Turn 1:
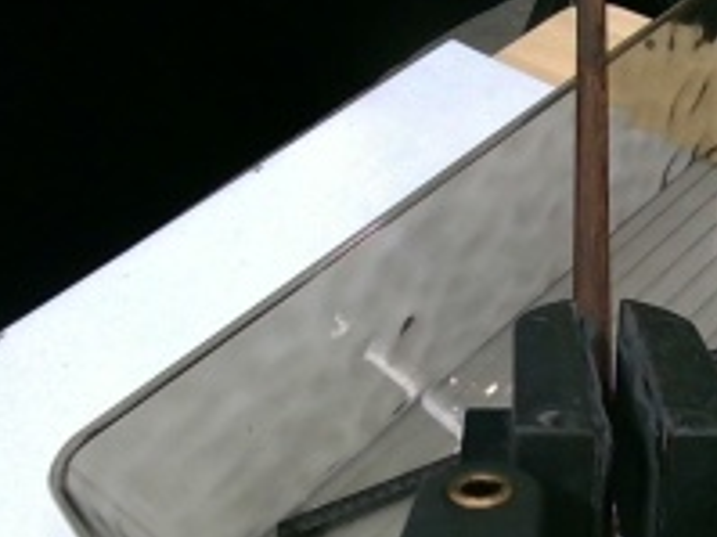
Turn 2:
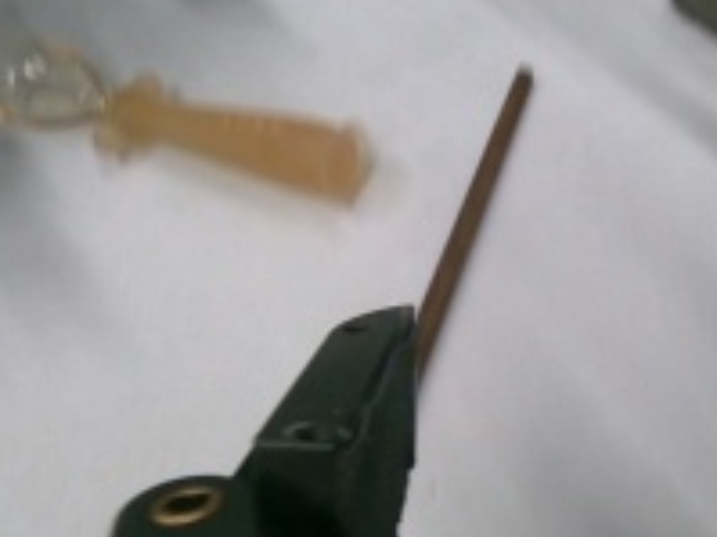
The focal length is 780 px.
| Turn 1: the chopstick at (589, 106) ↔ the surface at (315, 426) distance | 5.7in. |
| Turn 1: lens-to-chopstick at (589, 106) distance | 5.1in. |
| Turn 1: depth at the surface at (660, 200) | 11.5in. |
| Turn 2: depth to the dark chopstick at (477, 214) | 7.7in. |
